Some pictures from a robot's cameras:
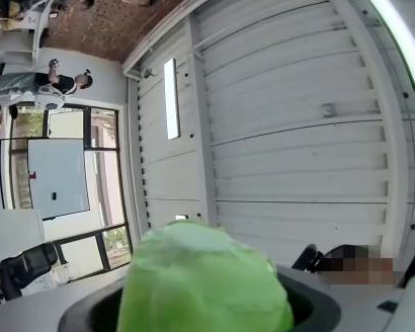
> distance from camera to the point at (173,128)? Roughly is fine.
Close to 1.9 m.
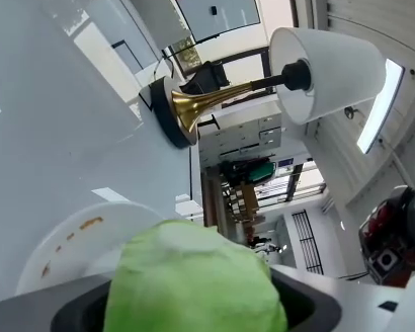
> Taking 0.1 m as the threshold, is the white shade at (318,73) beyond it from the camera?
Yep.
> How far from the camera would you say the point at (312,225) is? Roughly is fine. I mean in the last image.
I'd estimate 4.8 m.
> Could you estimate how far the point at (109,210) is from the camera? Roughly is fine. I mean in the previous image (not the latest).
Estimated at 2.8 m.
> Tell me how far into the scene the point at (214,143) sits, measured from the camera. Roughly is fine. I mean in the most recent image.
Maybe 3.1 m.
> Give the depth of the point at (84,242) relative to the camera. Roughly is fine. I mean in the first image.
It's about 2.2 m away.
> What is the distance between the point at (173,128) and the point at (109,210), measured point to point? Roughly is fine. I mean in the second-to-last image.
It's about 2.3 m.
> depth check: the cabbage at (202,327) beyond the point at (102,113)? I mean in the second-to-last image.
Nope.
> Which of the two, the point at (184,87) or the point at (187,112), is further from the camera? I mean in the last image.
The point at (184,87) is the farther one.
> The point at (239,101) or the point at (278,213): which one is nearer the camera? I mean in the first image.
It looks like the point at (278,213) is nearer.
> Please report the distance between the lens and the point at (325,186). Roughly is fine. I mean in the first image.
Somewhere near 1.2 m.
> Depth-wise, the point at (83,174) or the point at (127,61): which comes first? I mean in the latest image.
It's the point at (83,174).
